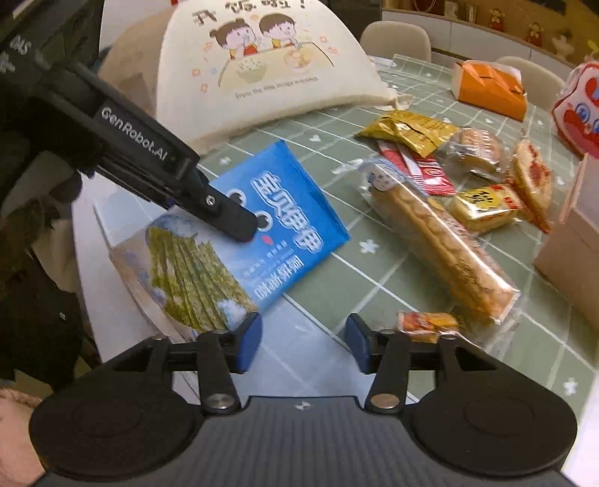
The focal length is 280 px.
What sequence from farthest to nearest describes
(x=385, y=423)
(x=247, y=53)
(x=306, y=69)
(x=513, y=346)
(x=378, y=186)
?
(x=306, y=69) > (x=247, y=53) > (x=378, y=186) > (x=513, y=346) > (x=385, y=423)

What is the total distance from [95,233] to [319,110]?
35.2cm

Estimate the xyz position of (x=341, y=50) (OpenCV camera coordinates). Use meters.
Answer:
(0.059, -0.309, 0.342)

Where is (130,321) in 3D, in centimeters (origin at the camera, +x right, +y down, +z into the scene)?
(-13.4, 5.3, 18.3)

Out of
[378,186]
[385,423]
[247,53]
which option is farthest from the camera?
[247,53]

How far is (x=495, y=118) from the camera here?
1.255 ft

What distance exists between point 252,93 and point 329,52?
139 mm

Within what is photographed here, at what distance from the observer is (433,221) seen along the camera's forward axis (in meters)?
0.18

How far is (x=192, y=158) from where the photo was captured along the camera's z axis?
10.4cm

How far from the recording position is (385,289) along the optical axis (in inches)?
7.33

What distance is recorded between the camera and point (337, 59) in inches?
13.58

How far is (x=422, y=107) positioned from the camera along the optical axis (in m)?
0.39

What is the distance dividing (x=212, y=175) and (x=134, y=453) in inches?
11.68

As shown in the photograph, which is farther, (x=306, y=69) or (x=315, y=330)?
(x=306, y=69)

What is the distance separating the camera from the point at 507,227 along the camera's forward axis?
21.2 centimetres

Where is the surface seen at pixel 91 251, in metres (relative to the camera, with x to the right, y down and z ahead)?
(-0.226, -0.001, 0.237)

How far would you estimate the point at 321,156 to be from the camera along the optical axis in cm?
29.7

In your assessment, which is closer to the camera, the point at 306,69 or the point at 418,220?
the point at 418,220

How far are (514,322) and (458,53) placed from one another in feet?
4.81

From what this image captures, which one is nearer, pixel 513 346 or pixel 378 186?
pixel 513 346

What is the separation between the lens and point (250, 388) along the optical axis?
15.0 cm

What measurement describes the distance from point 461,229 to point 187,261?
0.590ft

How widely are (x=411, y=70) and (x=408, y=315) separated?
689mm
